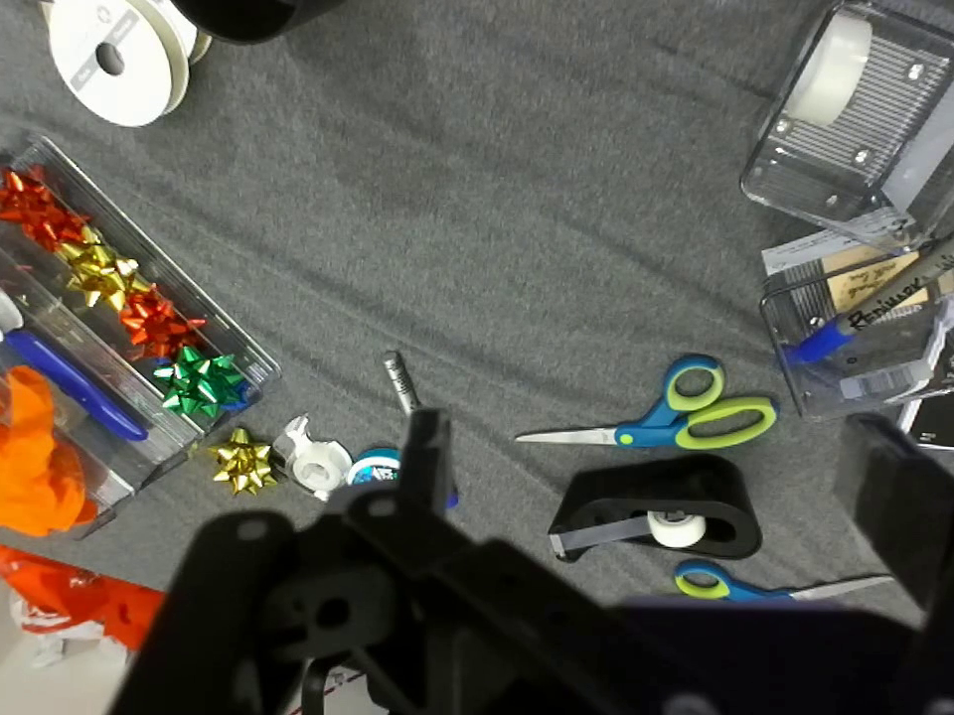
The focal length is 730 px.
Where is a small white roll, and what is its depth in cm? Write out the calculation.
Position in the image: (676, 527)
Edges: (650, 529), (705, 531)
Span in the image = sqrt((705 - 650)^2 + (531 - 529)^2) = 55 px
Actual span ≈ 4.1 cm
Depth = focal length * actual span / span in the image = 730 * 4.1 / 55 = 54.4 cm
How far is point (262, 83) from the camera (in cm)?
49.3
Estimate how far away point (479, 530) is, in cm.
70.1
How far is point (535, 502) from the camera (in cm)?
66.5
